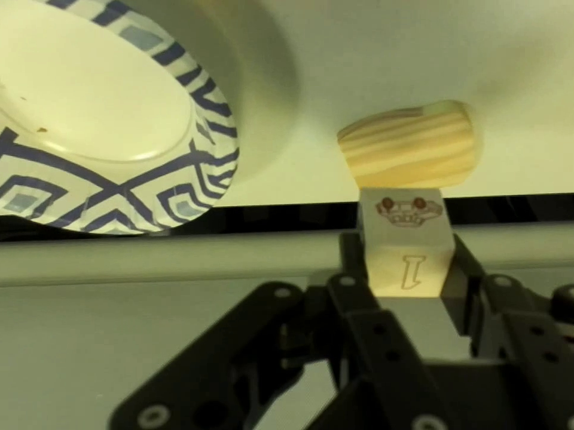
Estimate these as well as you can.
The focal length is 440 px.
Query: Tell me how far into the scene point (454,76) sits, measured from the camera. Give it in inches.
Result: Its depth is about 7.9 in.
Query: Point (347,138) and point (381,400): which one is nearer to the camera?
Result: I'd say point (381,400).
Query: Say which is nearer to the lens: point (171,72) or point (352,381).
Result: Point (352,381) is closer.
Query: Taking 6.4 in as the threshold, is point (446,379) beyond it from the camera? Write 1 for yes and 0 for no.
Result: 0
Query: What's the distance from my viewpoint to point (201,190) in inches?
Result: Somewhere near 8.8 in.
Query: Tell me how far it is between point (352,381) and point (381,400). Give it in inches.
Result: I'd say 0.7 in.
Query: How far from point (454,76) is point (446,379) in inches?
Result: 6.2 in
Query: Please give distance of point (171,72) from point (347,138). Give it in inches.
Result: The distance is about 3.9 in.
